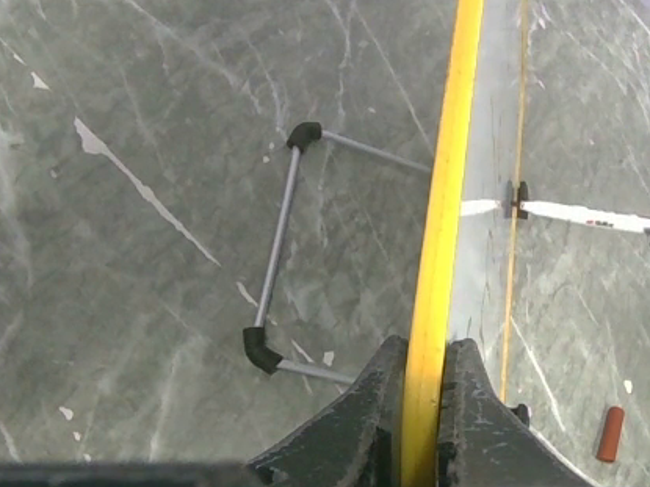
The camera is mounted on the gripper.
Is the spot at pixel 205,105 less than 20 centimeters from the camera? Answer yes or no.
no
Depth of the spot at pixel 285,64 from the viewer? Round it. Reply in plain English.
Roughly 44 centimeters from the viewpoint.
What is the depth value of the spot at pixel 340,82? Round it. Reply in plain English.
About 46 centimeters.
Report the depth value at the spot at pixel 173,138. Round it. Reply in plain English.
The spot at pixel 173,138 sits about 39 centimeters away.
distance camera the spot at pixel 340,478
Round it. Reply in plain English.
The camera is 7 centimeters from the spot at pixel 340,478.
